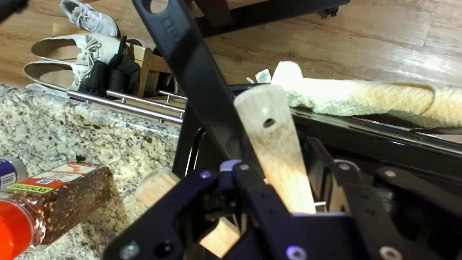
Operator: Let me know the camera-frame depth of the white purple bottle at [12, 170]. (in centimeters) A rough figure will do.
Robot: 35 cm
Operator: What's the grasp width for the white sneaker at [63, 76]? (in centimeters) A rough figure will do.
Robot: 8 cm
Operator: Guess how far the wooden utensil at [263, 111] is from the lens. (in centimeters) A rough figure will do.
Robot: 14 cm
